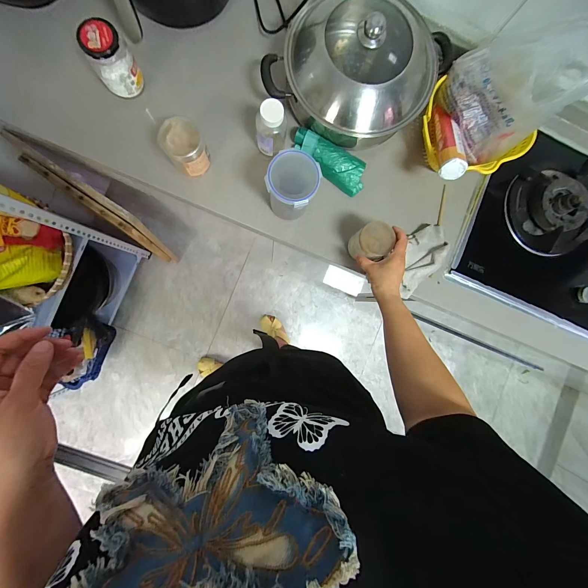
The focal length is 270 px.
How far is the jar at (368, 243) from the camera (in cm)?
59.7
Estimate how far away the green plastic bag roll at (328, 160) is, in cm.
62.7
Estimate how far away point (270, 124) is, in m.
0.549
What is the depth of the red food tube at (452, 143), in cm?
57.4
